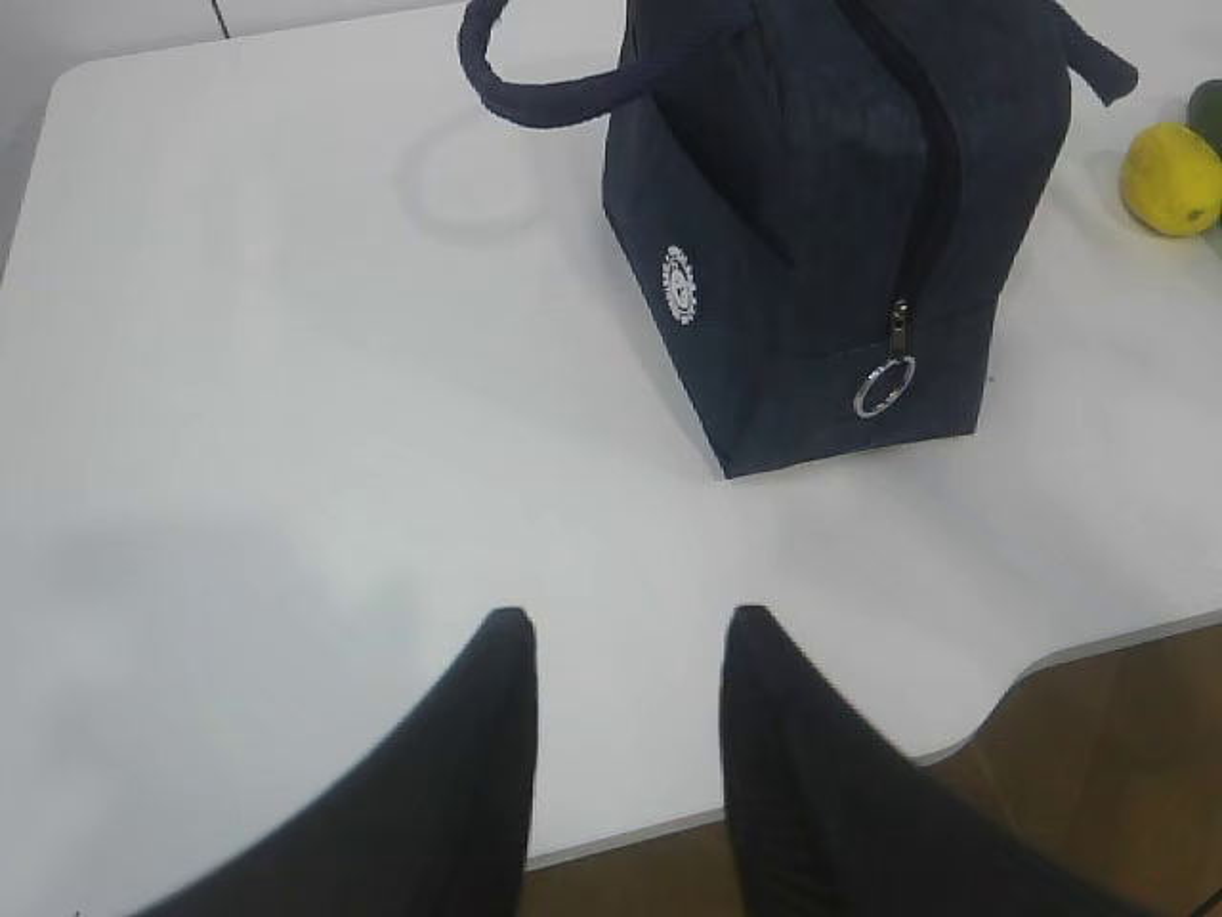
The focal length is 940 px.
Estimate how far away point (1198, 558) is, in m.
0.39
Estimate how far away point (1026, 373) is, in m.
0.45
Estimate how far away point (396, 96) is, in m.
0.61
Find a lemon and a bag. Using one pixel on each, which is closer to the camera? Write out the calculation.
Lemon: at (1169, 176), depth ≈ 49.4 cm
Bag: at (821, 230), depth ≈ 31.1 cm
Comparison: 31.1 < 49.4
Closer: bag
